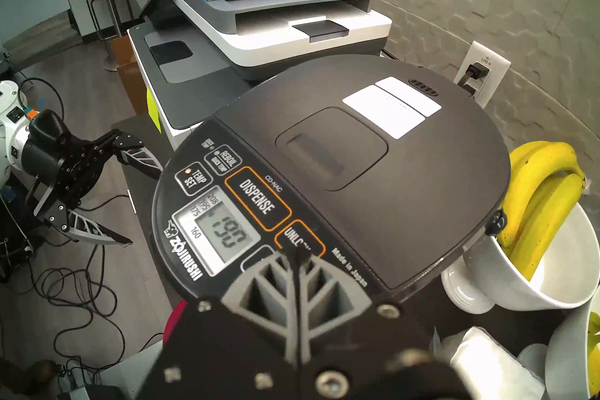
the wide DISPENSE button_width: 1.9 cm
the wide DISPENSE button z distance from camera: 14.6 cm
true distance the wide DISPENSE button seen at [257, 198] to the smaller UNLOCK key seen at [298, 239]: 3.3 cm
